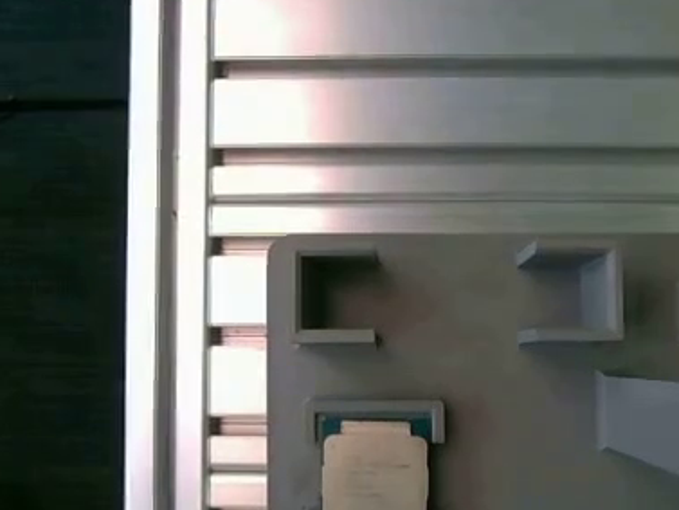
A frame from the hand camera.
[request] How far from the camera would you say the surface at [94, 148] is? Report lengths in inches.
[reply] Around 48 in.
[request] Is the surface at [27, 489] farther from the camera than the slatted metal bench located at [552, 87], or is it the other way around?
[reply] The surface at [27, 489] is the more distant one.
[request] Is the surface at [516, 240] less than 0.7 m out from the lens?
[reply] yes
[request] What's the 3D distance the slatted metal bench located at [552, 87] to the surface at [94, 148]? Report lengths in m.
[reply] Looks like 1.03 m.
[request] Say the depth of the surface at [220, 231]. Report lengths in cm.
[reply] 32 cm.
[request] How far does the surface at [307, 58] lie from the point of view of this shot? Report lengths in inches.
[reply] I'd estimate 13 in.
